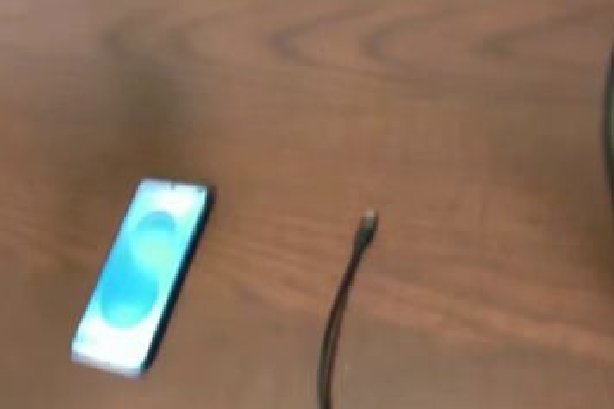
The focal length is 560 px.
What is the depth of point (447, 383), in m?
0.37
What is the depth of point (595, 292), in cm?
36.9
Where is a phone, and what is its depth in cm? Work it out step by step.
Location: (121, 327)
Endpoints: (106, 368), (176, 184)
Span in the image = √((176 − 106)² + (368 − 184)²) = 197 px
Actual span ≈ 15.7 cm
Depth = focal length × actual span / span in the image = 560 × 15.7 / 197 = 44.6 cm
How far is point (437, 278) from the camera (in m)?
0.40
